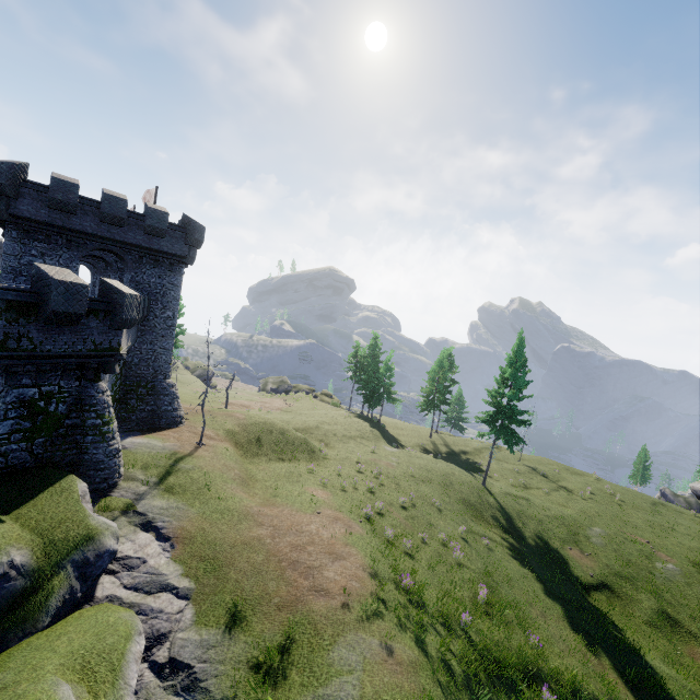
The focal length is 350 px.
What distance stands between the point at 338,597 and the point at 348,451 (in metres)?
20.9

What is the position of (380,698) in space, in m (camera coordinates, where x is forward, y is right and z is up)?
(9.80, 0.84, -9.76)

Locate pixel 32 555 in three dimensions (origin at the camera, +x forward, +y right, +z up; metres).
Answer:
(11.70, -10.62, -6.85)

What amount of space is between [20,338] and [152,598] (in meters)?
11.0

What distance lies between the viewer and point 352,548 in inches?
657

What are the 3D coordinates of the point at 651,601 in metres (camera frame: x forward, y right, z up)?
(23.69, 20.39, -16.99)

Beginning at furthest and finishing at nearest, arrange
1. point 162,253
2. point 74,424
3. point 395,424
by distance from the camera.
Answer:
point 395,424 > point 162,253 > point 74,424

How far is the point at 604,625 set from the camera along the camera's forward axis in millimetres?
20109

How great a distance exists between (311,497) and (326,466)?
7664mm

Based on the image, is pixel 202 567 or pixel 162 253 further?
pixel 162 253

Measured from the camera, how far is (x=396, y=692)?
10.0 m

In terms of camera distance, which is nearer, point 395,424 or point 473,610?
point 473,610

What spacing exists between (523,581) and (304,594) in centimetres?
1618

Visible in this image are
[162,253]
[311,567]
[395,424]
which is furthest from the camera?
[395,424]

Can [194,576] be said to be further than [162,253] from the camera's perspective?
No

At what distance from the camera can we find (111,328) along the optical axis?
16.8 metres

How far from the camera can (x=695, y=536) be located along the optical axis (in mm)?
31328

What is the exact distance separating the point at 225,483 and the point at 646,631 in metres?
27.3

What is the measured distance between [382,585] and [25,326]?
700 inches

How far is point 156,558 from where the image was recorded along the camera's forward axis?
46.2 ft

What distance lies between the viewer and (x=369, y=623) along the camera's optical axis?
12.3 m

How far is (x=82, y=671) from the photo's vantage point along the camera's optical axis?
884 centimetres

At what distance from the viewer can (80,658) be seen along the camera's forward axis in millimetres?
9070
